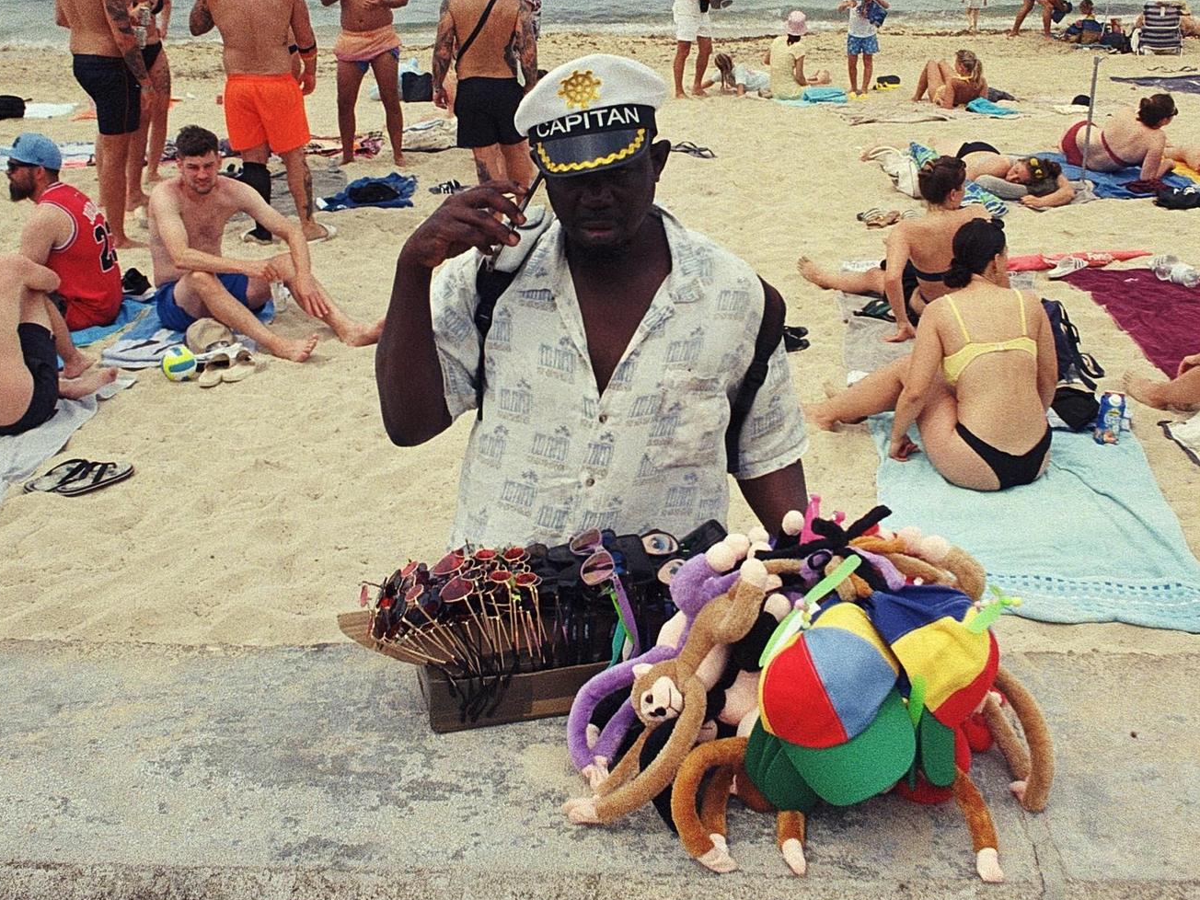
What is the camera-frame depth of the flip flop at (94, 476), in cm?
536.3
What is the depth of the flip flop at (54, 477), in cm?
535.9
